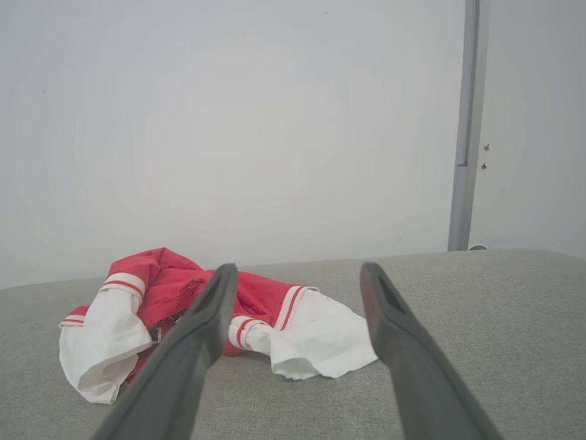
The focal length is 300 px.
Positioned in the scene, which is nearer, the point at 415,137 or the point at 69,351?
the point at 69,351

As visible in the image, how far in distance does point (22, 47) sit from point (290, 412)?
0.764 meters

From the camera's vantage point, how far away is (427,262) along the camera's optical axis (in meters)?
0.436

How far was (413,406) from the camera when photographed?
66 millimetres

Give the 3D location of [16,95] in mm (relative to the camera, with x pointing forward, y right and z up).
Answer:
(575, -548, 247)

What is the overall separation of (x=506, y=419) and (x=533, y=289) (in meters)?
0.192

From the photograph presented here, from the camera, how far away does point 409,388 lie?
0.069 meters

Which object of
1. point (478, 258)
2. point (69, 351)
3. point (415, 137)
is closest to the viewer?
point (69, 351)

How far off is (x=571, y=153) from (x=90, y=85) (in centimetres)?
96.1

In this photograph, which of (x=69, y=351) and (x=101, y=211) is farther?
(x=101, y=211)

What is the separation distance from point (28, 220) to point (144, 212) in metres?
0.284

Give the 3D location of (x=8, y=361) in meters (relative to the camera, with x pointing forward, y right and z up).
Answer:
(0.354, -0.347, -0.173)

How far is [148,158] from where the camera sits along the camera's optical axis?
608mm

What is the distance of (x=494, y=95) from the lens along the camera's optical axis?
570 mm

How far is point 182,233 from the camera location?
2.179 feet

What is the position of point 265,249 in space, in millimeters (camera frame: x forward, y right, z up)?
(669, -60, -64)

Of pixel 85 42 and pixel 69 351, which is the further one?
pixel 85 42

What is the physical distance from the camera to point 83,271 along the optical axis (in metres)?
0.709

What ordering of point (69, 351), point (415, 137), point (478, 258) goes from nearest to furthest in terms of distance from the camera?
point (69, 351)
point (478, 258)
point (415, 137)

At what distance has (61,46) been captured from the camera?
542 mm

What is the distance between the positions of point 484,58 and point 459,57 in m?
0.059

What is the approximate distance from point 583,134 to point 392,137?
394 millimetres

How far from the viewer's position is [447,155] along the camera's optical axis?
589 millimetres
